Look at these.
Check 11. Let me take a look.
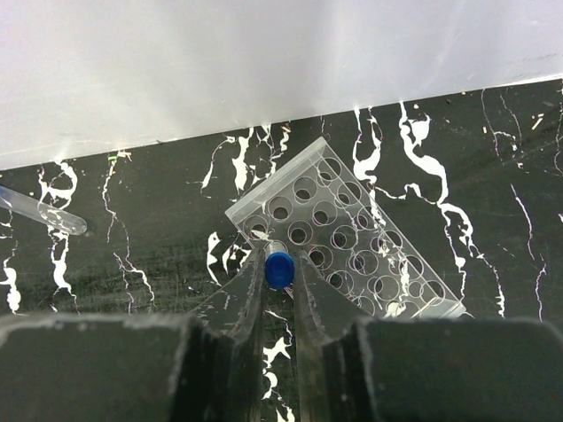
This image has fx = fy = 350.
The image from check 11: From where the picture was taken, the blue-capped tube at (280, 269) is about 13.5 cm away.
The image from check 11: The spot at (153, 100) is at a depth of 18.9 cm.
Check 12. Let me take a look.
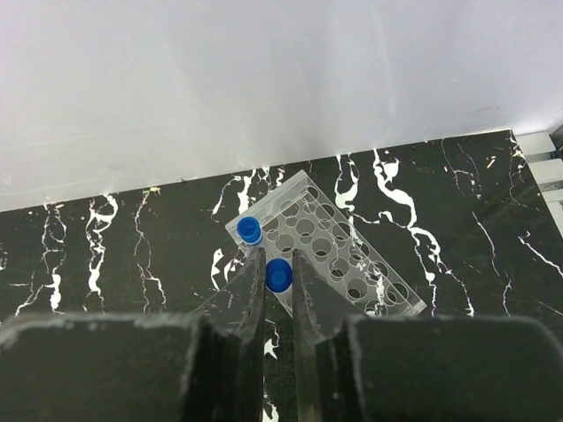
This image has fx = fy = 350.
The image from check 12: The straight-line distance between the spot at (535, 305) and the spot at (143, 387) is 30.4 cm.
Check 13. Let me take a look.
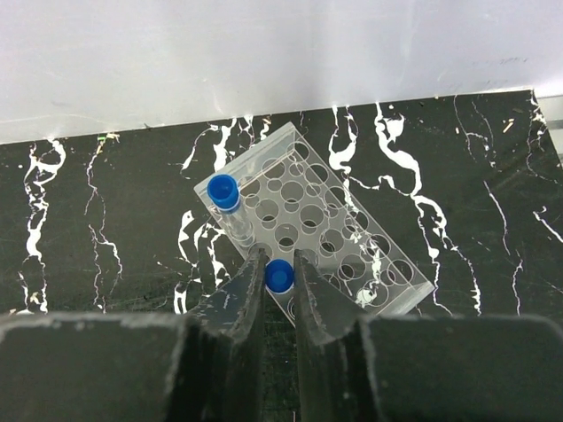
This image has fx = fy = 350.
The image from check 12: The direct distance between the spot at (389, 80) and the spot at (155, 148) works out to 17.8 cm.
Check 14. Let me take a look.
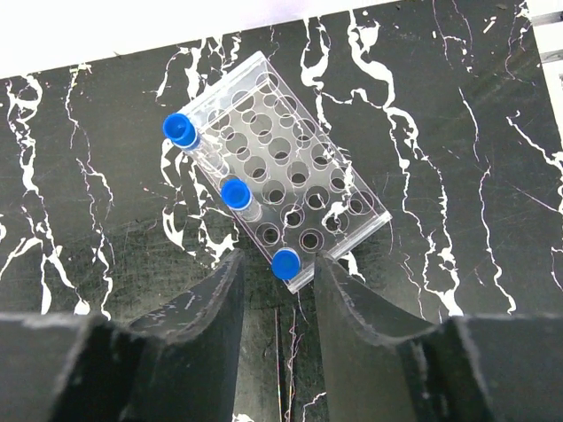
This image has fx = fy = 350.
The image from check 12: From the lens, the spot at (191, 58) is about 19.5 cm away.
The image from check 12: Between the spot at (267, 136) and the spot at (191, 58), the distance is 9.2 cm.
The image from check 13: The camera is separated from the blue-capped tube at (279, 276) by 12.8 cm.
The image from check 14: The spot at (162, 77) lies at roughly 25.7 cm from the camera.
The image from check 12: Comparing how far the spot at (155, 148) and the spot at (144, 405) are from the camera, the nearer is the spot at (144, 405).
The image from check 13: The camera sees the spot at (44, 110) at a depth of 23.1 cm.
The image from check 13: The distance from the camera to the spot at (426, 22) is 19.6 cm.
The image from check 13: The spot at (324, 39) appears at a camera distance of 20.0 cm.
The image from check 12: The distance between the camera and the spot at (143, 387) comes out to 3.0 cm.
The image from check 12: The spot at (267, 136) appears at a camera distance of 27.4 cm.
